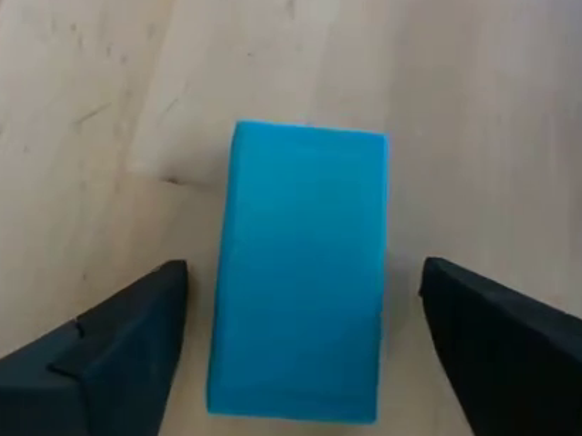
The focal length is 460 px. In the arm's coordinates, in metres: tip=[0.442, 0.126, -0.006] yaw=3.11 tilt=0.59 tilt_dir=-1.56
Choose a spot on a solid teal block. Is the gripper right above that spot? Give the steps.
Solid teal block: pixel (299, 269)
Where the gripper would land: (315, 283)
Error right in the picture ≈ -0.005 m
Error up in the picture ≈ 0.002 m
Picture right, in the arm's axes = (cos(yaw), sin(yaw)) = (cos(3.11), sin(3.11)) = (-1.000, 0.032)
Picture up, in the arm's axes = (-sin(yaw), cos(yaw)) = (-0.032, -1.000)
Move = error right × picture right + error up × picture up = -0.005 × (-1.000, 0.032) + 0.002 × (-0.032, -1.000) = (0.005, -0.002) m
Target = tip + move = (0.442, 0.126) + (0.005, -0.002) = (0.447, 0.124) m
Distance to move = √(0.005² + (-0.002)²) = 0.005 m
Lined up (within 0.02 m)? 0.005 < 0.02, so yes
